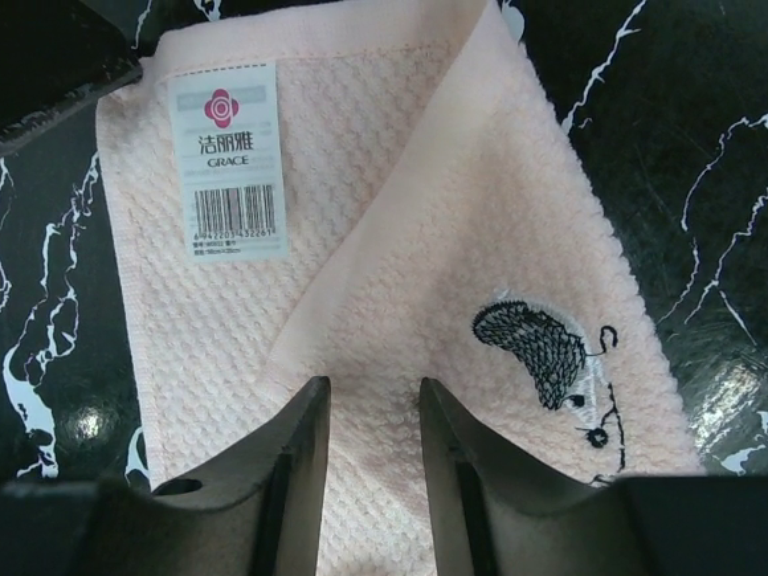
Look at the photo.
How long do you think the white label at pixel (x=223, y=111) is? Reply in plain English.

The maximum extent of the white label at pixel (x=223, y=111) is roughly 0.053 m.

How long would a straight line from the white label at pixel (x=223, y=111) to the towel at pixel (x=456, y=257) be? Reply in plain English.

Measured point to point, the white label at pixel (x=223, y=111) and the towel at pixel (x=456, y=257) are 0.077 m apart.

